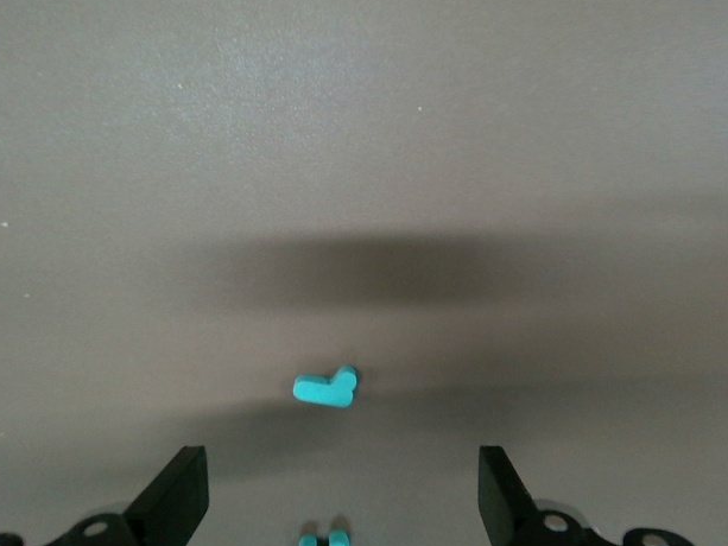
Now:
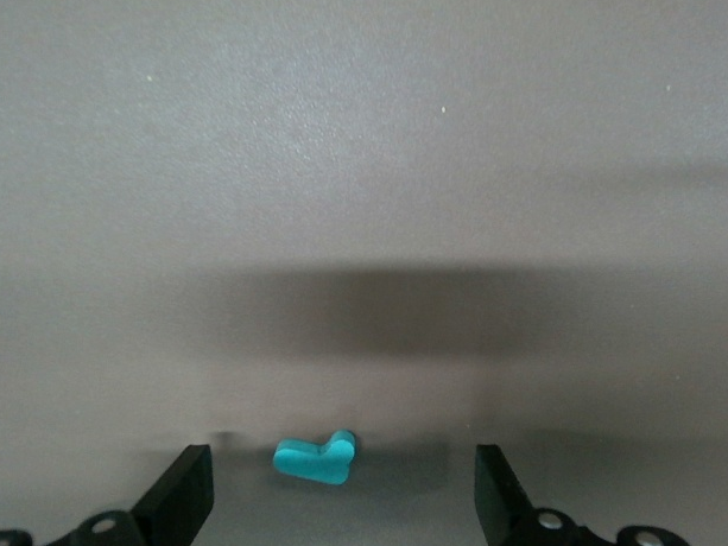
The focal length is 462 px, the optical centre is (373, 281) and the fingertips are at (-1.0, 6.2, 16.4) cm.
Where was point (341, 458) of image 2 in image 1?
[347, 387]
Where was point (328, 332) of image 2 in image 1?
[332, 290]
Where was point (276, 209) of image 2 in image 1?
[288, 191]
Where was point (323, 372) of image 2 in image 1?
[327, 321]
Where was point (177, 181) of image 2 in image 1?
[206, 170]
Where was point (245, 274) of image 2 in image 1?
[264, 244]
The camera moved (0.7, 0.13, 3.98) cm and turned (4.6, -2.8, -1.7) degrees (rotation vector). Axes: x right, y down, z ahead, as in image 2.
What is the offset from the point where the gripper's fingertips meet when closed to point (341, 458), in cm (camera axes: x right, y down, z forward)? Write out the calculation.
Match in image 1: (347, 387)
Lens distortion: small
Corrected for the turn = (347, 387) rotated by (-4.6, 2.8, 1.7) degrees = (366, 426)
Shift in y = 426 - 458 = -32 px
Pixels from centre = 426 - 281 = 145 px
Depth = (focal length * move down - pixels from centre * move ahead) / shift = (462 * 0.13 - 145 * 3.98) / (-32) = (60.06 - 577.1) / (-32) = -517.04 / (-32) = 16.2 cm
Right of the camera = (x - centre x) * depth / focal length = (341 - 373) * 16.2 / 462 = -1.1 cm
Down from the camera = (y - centre y) * depth / focal length = (458 - 281) * 16.2 / 462 = 6.2 cm
Offset = (right, down, depth) - fingertips = (-1.1, 6.2, 16.2) - (-1.0, 6.2, 16.4) = (-0.1, 0.0, -0.2) cm
Between the fingers? yes
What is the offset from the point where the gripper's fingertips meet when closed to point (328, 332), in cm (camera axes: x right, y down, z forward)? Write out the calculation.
Match in image 1: (332, 290)
Lens distortion: small
Corrected for the turn = (332, 290) rotated by (-4.6, 2.8, 1.7) degrees = (354, 326)
Shift in x = 354 - 328 = 26 px
Pixels from centre = 354 - 373 = -19 px
Depth = (focal length * move right - pixels from centre * move ahead) / shift = (462 * 0.7 - (-19) * 3.98) / 26 = (323.4 - (-75.62)) / 26 = 399.02 / 26 = 15.3 cm
Right of the camera = (x - centre x) * depth / focal length = (328 - 373) * 15.3 / 462 = -1.5 cm
Down from the camera = (y - centre y) * depth / focal length = (332 - 281) * 15.3 / 462 = 1.7 cm
Offset = (right, down, depth) - fingertips = (-1.5, 1.7, 15.3) - (-1.0, 6.2, 16.4) = (-0.5, -4.5, -1.1) cm
Between the fingers? no
